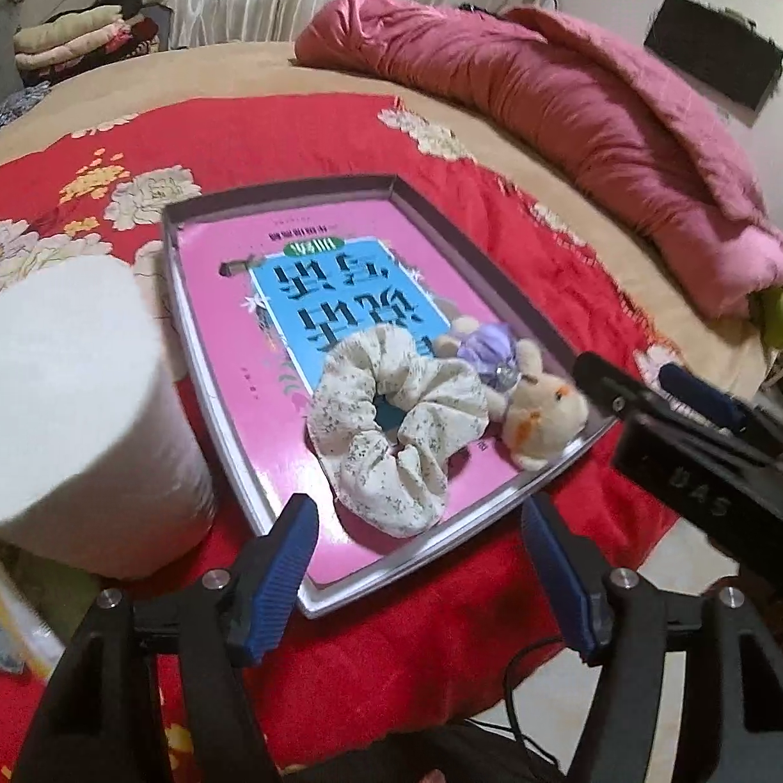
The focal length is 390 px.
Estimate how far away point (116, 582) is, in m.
0.130
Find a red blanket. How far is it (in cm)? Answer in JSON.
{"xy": [418, 654], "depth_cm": 15.7}
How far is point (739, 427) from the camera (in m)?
0.157
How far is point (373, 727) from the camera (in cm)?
13.3
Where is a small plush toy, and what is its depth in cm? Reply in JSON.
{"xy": [539, 409], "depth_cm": 21.4}
